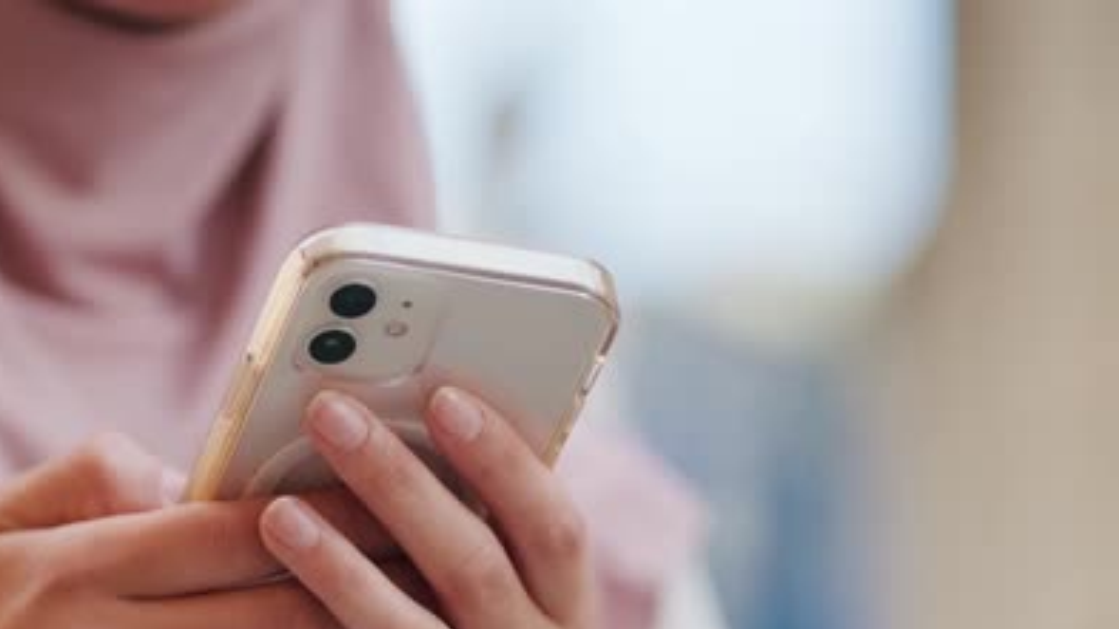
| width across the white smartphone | 62mm |
